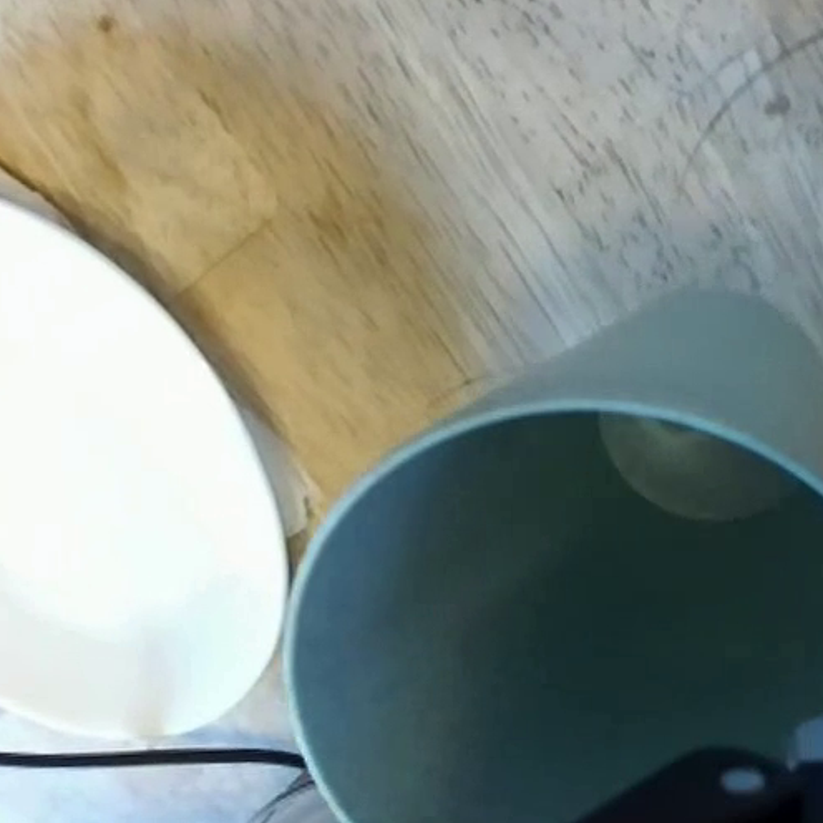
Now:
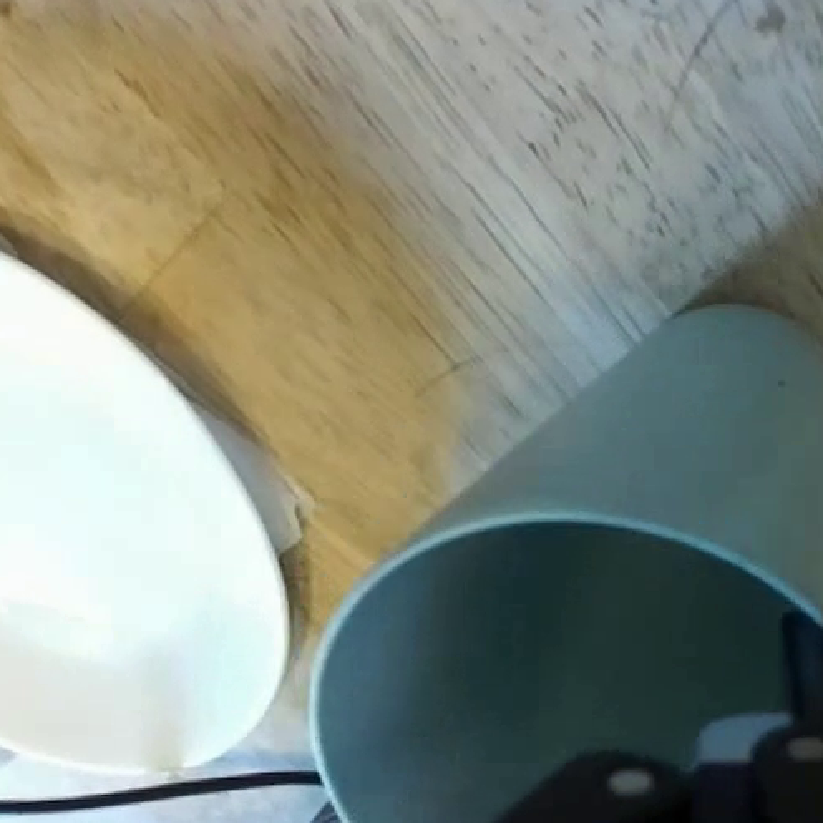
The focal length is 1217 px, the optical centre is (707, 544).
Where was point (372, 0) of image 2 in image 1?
[433, 52]
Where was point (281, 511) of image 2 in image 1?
[291, 499]
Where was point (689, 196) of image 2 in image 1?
[693, 250]
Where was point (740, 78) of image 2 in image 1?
[747, 152]
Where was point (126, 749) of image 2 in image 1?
[111, 715]
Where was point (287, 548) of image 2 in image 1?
[293, 533]
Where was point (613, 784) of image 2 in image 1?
on the gripper
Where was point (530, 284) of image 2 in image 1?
[543, 313]
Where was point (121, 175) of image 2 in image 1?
[188, 181]
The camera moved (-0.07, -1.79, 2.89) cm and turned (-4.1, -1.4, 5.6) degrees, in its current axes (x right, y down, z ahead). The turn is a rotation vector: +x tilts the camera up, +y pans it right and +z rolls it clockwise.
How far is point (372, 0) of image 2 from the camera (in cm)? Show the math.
Same point in image 1: (433, 52)
Lens distortion: small
Without the rotation = (433, 52) rotated by (4.1, 1.4, -5.6) degrees = (404, -20)
Disparity in x = 404 - 372 = 32 px
Pixels from centre = 404 - 707 = -303 px
Depth = (focal length * move right - pixels from centre * move ahead) / disparity = (1217 * (-0.07) - (-303) * 2.89) / 32 = (-85.19 - (-875.67)) / 32 = 790.48 / 32 = 24.7 cm
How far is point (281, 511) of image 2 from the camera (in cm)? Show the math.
Same point in image 1: (291, 499)
Lens distortion: small
Without the rotation = (291, 499) rotated by (4.1, 1.4, -5.6) degrees = (316, 452)
Disparity in y = 452 - 511 = -59 px
Pixels from centre = 452 - 544 = -92 px
Depth = (focal length * move down - pixels from centre * move ahead) / disparity = (1217 * (-1.79) - (-92) * 2.89) / (-59) = (-2178.43 - (-265.88)) / (-59) = -1912.55 / (-59) = 32.4 cm
